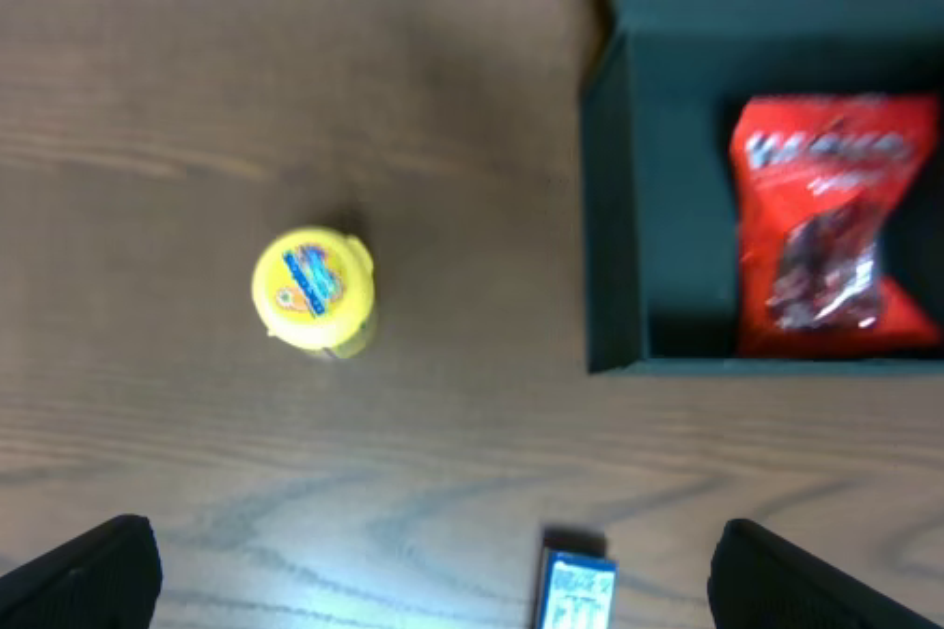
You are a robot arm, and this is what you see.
Question: Up or down in the image: which way must the yellow round-lidded tub seen at 310,280 move to reach the red candy bag seen at 829,152?
Answer: up

Question: quick one: does the yellow round-lidded tub seen at 310,280 move right or left to get to the red candy bag seen at 829,152?
Answer: right

